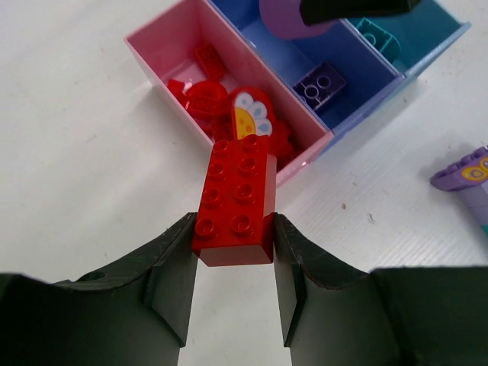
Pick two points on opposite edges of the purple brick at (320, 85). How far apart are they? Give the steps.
True span ≈ 3.1 cm
Edge pixels: (309, 73), (331, 97)
Span in pixels = √((331 - 309)² + (97 - 73)²) = 33 px
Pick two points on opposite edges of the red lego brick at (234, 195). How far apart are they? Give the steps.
True span ≈ 6.3 cm
Edge pixels: (231, 265), (237, 140)
Span in pixels = √((237 - 231)² + (265 - 140)²) = 125 px
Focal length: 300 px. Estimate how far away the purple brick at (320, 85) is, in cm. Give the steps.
Distance = focal length · true span / span in pixels = 300 · 3.1 / 33 = 28.2 cm
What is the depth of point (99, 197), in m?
0.28
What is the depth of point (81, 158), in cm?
28.9
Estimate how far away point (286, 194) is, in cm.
28.3
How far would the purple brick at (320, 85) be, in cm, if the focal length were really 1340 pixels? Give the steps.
Distance = focal length · true span / span in pixels = 1340 · 3.1 / 33 = 125.9 cm
